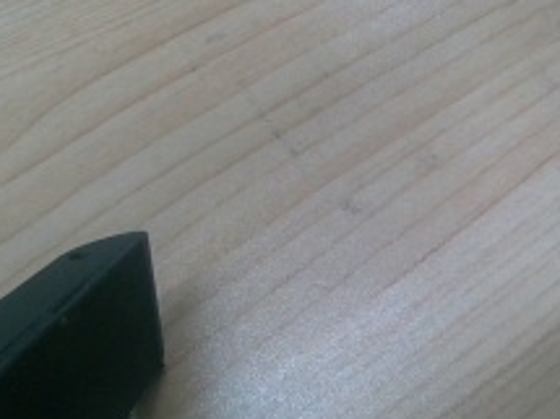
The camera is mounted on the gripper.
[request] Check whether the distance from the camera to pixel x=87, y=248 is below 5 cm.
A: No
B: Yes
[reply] A
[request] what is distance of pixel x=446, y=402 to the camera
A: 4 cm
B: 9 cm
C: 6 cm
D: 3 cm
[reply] B
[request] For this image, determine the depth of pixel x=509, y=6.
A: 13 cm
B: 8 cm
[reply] A
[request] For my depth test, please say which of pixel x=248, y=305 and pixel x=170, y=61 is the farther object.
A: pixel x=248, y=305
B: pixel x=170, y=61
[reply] B
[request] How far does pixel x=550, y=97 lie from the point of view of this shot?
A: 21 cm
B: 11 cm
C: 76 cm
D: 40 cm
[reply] B
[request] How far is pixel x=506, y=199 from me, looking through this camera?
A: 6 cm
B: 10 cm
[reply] B
